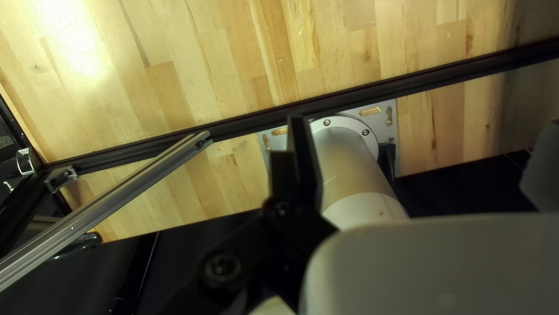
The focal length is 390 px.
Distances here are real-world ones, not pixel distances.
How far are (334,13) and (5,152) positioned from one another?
1.605 ft

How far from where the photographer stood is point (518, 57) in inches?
19.51

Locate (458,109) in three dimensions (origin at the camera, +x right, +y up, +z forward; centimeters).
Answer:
(23.6, 6.3, 53.1)

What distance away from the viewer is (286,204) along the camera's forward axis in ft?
0.34

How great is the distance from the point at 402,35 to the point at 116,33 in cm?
33.8

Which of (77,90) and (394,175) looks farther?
(394,175)

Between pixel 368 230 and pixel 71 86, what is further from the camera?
pixel 71 86

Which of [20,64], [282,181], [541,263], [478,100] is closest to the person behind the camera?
[541,263]

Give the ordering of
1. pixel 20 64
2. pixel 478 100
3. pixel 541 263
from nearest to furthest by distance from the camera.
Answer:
pixel 541 263, pixel 20 64, pixel 478 100

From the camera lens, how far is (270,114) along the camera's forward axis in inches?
20.00

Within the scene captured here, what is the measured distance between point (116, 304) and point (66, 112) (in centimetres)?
47.0

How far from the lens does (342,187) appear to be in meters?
0.41

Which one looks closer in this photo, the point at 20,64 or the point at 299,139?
the point at 299,139

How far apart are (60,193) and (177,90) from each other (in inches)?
8.55

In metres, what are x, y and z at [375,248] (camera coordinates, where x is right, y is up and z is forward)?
(0.018, -0.017, 0.074)

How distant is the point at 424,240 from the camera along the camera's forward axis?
0.249ft

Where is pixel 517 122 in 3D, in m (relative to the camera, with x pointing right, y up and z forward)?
(0.323, 0.048, 0.551)

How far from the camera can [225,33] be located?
0.45 meters

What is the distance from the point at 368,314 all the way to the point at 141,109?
0.47m

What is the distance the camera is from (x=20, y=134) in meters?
0.49

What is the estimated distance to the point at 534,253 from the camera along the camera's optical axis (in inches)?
2.89

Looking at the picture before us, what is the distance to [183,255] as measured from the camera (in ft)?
2.82
